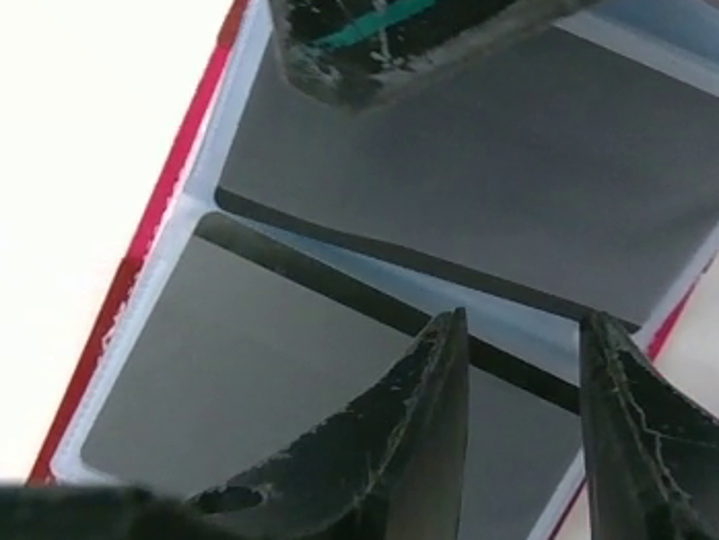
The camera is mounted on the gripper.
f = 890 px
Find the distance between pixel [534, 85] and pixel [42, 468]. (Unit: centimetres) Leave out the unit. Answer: 12.2
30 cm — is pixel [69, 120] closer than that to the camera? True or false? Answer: true
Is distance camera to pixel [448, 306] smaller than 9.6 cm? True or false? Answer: false
